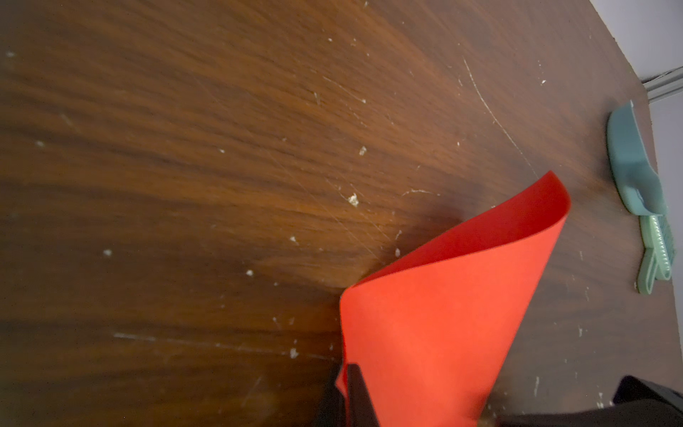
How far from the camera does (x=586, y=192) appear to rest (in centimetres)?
25.2

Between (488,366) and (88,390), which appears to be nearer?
(88,390)

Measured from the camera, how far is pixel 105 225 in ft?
0.225

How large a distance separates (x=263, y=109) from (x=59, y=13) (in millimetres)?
58

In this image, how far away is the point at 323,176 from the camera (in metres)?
0.104

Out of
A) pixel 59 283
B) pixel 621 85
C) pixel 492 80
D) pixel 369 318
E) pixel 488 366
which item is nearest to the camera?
pixel 59 283

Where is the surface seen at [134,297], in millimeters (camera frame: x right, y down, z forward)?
(-61, 18, 70)

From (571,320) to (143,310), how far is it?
291 mm

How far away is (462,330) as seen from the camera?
115 millimetres

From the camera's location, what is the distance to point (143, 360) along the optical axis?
0.069m

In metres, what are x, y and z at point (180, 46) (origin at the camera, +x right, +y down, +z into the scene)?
(-0.056, -0.060, 0.083)

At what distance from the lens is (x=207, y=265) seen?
80 millimetres

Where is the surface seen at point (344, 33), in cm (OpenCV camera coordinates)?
(0.1, -9.2, 11.8)

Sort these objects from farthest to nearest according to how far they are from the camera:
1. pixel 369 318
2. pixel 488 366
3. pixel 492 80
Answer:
pixel 492 80 → pixel 488 366 → pixel 369 318

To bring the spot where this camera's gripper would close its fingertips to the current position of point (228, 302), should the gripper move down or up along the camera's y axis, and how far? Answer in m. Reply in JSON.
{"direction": "up", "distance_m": 0.028}

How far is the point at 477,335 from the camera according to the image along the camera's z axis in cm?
11.8

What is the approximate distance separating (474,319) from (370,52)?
0.448ft

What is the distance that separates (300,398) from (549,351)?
0.198m

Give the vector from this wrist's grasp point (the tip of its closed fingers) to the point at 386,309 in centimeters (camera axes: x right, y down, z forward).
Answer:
(1.9, -1.9, 0.9)

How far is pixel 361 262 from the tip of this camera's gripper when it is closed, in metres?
0.041

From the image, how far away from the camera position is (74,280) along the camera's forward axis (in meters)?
0.064

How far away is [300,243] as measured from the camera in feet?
0.314

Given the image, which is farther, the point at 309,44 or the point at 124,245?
the point at 309,44

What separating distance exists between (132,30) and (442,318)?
15.4 cm

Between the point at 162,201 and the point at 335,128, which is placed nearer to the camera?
the point at 162,201

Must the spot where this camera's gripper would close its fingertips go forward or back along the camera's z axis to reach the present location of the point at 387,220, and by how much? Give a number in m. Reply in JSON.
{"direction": "forward", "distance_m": 0.023}
